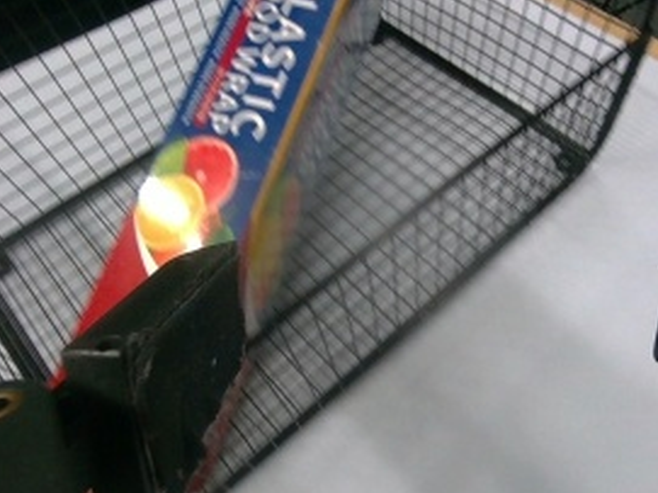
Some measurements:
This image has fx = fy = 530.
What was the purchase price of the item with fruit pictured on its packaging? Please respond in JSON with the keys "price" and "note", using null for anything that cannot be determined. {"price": null, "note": "The purchase price cannot be determined from the photo."}
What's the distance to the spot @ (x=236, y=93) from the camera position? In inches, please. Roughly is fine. It's roughly 9 inches from the lens.
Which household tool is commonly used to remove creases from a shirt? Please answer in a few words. A clothes iron
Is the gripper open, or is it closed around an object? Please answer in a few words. Closed around an object
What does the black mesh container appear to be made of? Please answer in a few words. Metal wire
